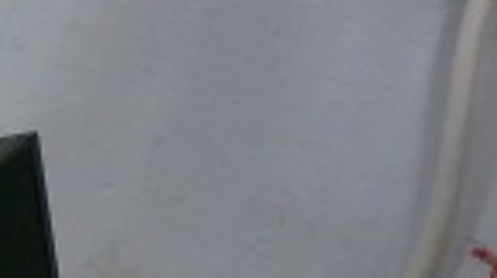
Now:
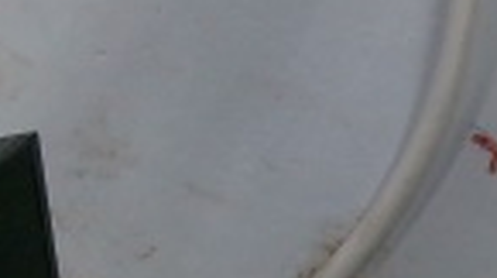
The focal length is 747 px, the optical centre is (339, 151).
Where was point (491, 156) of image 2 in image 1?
[491, 268]
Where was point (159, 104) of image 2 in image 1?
[167, 234]
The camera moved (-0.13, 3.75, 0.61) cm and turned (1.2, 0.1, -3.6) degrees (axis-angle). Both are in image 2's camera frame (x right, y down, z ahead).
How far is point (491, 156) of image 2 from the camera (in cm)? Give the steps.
Same point in image 1: (491, 268)
Lens distortion: small
With the camera's turn undone = (491, 268) rotated by (-1.2, -0.1, 3.6) degrees = (482, 293)
Disparity in y = 293 - 156 = 137 px
Pixels from centre = 293 - 151 = 142 px
Depth = (focal length * move down - pixels from centre * move ahead) / disparity = (747 * 3.75 - 142 * 0.61) / 137 = (2801.25 - 86.62) / 137 = 2714.63 / 137 = 19.8 cm
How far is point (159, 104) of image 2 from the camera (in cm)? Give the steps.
Same point in image 1: (167, 234)
Lens distortion: small
With the camera's turn undone = (167, 234) rotated by (-1.2, -0.1, 3.6) degrees = (160, 239)
Disparity in y = 239 - 104 = 135 px
Pixels from centre = 239 - 151 = 88 px
Depth = (focal length * move down - pixels from centre * move ahead) / disparity = (747 * 3.75 - 88 * 0.61) / 135 = (2801.25 - 53.68) / 135 = 2747.57 / 135 = 20.4 cm
